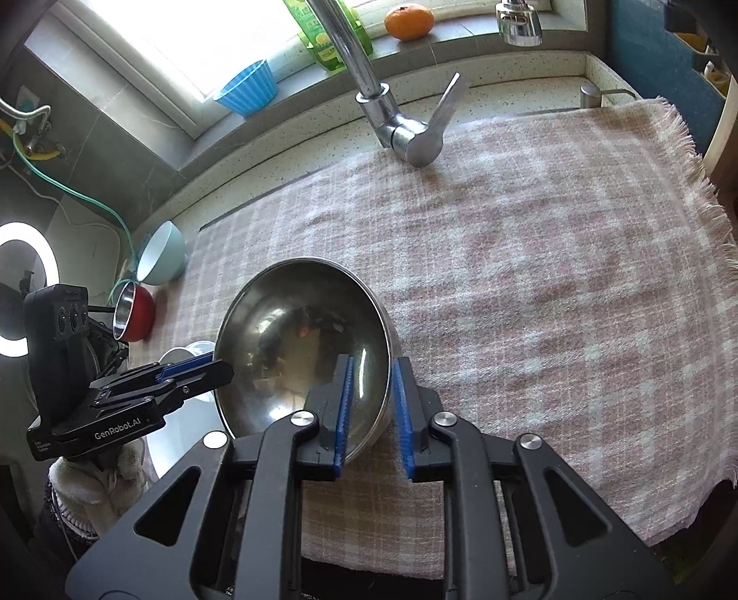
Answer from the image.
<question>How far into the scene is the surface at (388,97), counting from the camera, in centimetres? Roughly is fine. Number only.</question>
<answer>23</answer>
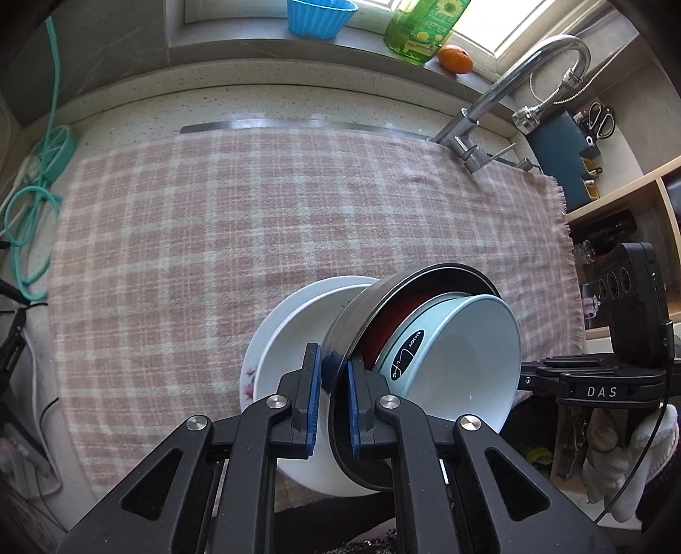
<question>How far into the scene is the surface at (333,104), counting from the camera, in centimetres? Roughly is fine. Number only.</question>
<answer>35</answer>
